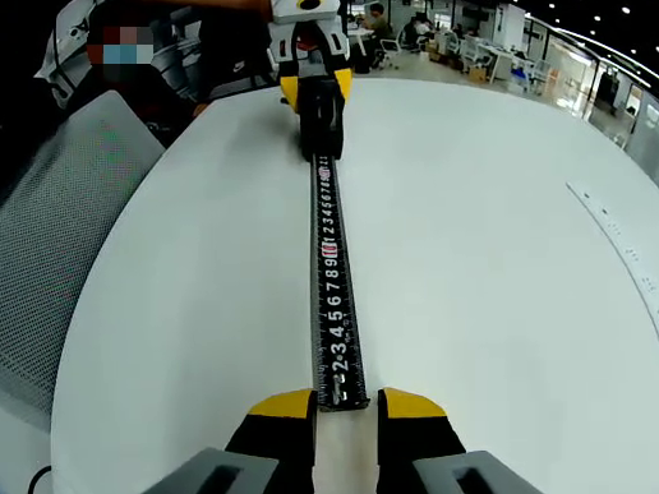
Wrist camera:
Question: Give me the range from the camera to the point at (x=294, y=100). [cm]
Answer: 28.6 cm.

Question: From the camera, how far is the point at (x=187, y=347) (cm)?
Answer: 15.1 cm.

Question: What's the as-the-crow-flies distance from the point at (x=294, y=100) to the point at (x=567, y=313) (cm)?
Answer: 34.7 cm.

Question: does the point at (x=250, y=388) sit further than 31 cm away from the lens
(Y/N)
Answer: N.

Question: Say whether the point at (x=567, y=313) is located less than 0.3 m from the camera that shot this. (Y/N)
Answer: Y.

